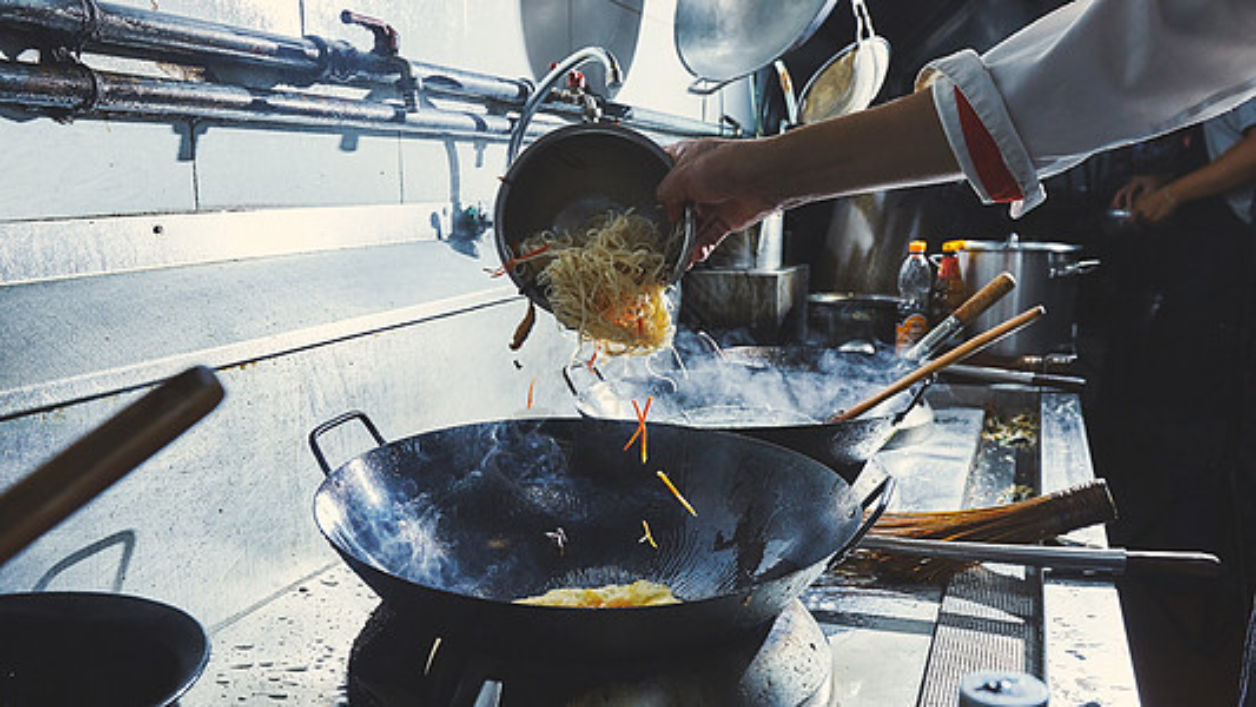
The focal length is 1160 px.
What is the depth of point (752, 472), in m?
0.939
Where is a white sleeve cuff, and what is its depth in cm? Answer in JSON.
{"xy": [995, 128], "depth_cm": 90.8}
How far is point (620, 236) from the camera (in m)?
1.071
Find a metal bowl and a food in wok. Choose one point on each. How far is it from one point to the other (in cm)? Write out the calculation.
Metal bowl: at (583, 192), depth ≈ 111.4 cm
Food in wok: at (606, 597), depth ≈ 87.5 cm
Offset in the image plane ≈ 34.1 cm
Depth offset = 111.4 − 87.5 = 23.9 cm
Total distance = √(offset in the image plane² + depth offset²) = √(34.1² + 23.9²) = 41.6 cm
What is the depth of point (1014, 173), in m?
0.921
